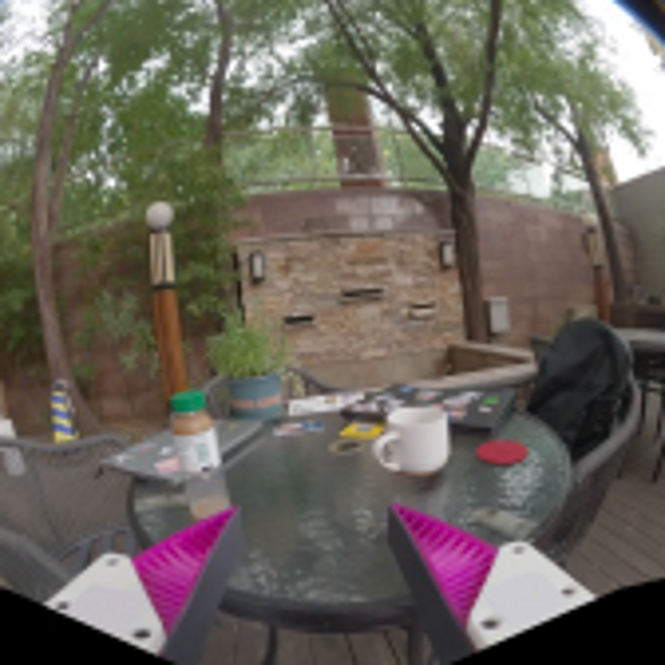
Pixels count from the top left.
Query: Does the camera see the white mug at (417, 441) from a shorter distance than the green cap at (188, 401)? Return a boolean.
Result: False
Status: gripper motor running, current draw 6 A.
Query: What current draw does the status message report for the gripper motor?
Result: The reported current draw is 6 A.
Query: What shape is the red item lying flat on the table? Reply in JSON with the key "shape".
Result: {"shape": "round"}
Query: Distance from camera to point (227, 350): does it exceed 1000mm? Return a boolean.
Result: False
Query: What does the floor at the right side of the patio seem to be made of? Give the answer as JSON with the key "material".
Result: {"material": "wood planks"}
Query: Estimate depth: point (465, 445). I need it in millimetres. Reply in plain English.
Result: Measured from the camera, point (465, 445) is 542mm away.
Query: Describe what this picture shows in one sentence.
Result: A two-fingered gripper faces a round outdoor patio table holding a mug, a bottle, a potted plant and other items, with trees and a wall behind it.
